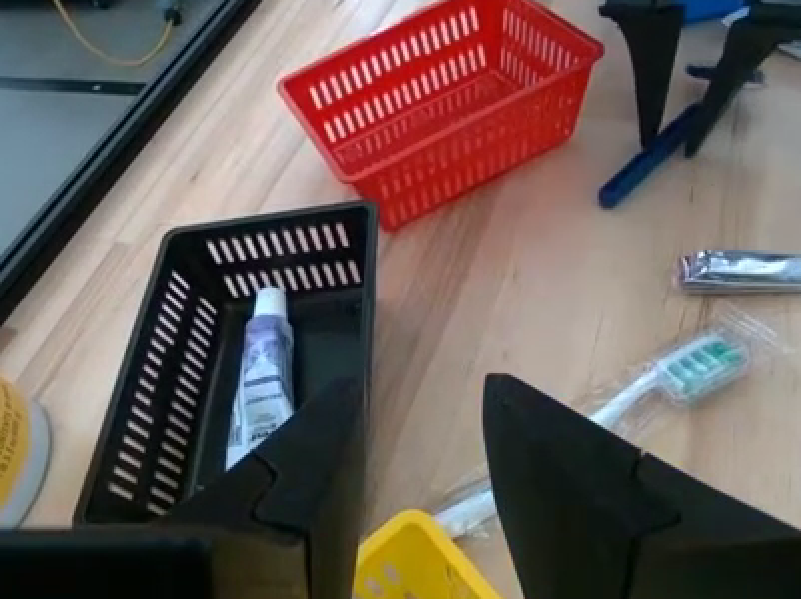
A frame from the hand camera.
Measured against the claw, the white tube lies left.
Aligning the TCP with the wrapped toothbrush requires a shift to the right.
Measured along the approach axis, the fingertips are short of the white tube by 178 mm.
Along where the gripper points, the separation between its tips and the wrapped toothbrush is 139 mm.
